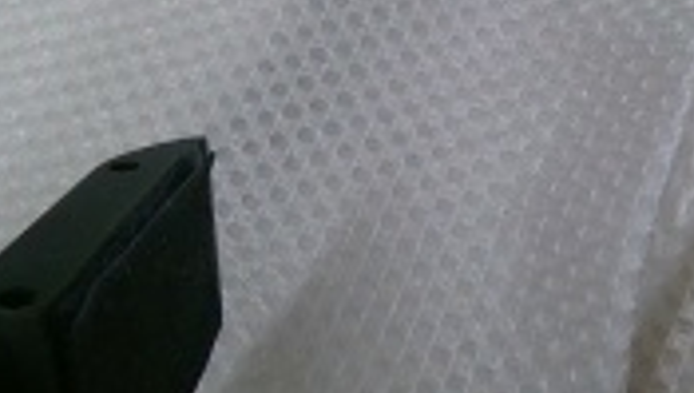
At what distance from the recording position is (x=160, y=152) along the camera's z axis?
10.1cm

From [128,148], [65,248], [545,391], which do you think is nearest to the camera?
[65,248]

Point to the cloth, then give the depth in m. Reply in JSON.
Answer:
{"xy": [386, 53], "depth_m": 0.145}

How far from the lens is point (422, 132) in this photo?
0.140 meters

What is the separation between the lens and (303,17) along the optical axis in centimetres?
14.8

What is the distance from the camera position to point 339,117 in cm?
14.3

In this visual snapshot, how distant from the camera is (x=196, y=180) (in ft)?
0.324

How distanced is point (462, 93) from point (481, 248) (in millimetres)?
26

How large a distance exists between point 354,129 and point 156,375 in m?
0.063

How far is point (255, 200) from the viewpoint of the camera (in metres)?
0.141

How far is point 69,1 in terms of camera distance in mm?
154

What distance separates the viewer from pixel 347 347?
132 millimetres

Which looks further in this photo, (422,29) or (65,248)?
(422,29)

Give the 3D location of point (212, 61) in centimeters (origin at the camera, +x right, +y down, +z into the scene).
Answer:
(-2.2, -2.3, 14.8)

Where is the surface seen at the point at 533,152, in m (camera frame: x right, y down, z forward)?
(0.030, -0.007, 0.137)

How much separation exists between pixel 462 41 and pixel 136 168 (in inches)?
2.62

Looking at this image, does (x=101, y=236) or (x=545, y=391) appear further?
(x=545, y=391)

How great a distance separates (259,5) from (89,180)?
0.208 ft
